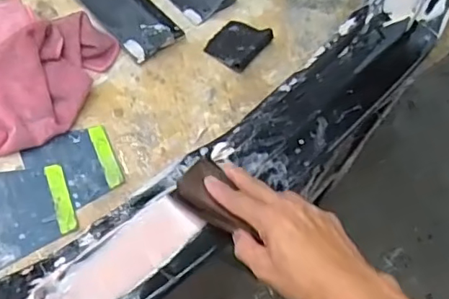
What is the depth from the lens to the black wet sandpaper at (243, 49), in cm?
71.2
